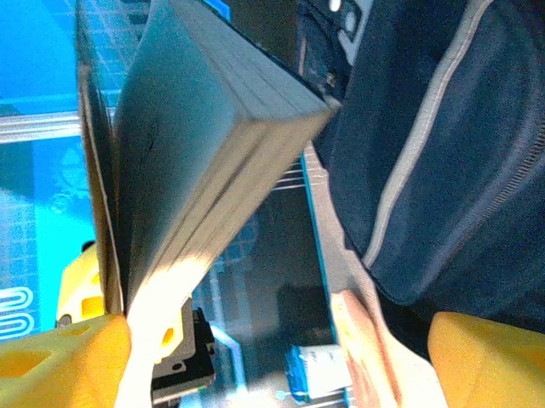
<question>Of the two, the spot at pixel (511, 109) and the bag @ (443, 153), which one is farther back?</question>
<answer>bag @ (443, 153)</answer>
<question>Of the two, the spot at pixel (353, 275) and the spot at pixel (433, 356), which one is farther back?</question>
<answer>spot at pixel (353, 275)</answer>
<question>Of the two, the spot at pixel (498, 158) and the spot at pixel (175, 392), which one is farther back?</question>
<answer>spot at pixel (175, 392)</answer>
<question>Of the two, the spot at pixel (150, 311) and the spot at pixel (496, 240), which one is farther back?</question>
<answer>spot at pixel (496, 240)</answer>
